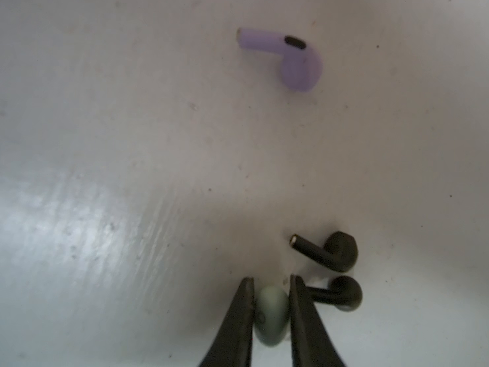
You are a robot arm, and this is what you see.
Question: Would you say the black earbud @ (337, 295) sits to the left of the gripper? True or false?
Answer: false

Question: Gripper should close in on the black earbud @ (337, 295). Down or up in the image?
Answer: down

